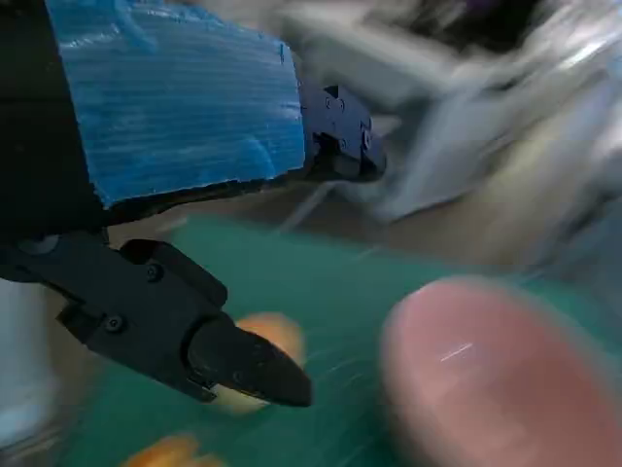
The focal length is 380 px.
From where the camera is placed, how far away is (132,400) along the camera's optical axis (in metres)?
0.312

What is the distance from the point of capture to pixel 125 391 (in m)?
0.316

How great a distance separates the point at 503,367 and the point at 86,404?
38.3cm

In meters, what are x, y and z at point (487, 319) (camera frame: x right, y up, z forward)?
(0.180, -0.085, 0.385)

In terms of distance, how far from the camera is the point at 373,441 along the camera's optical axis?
1.101 feet

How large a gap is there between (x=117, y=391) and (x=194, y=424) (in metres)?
0.071

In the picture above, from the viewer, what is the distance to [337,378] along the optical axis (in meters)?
0.375

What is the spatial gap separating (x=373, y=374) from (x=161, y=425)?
204 mm

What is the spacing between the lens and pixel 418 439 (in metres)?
0.255

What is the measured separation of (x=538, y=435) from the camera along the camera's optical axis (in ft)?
1.107

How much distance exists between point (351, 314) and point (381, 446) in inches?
5.77

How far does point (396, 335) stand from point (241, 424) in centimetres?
15.0

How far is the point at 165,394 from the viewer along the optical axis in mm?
323

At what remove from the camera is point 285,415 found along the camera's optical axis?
334 millimetres

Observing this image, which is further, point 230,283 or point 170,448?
point 230,283

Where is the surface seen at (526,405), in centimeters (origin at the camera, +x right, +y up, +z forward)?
(20.6, -16.1, 35.8)

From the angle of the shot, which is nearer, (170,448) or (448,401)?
(170,448)

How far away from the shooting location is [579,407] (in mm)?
326

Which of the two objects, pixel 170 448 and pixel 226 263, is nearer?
pixel 170 448

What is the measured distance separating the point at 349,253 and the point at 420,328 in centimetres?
18.9

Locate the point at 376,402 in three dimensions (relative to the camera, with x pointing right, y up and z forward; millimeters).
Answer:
(64, -160, 366)
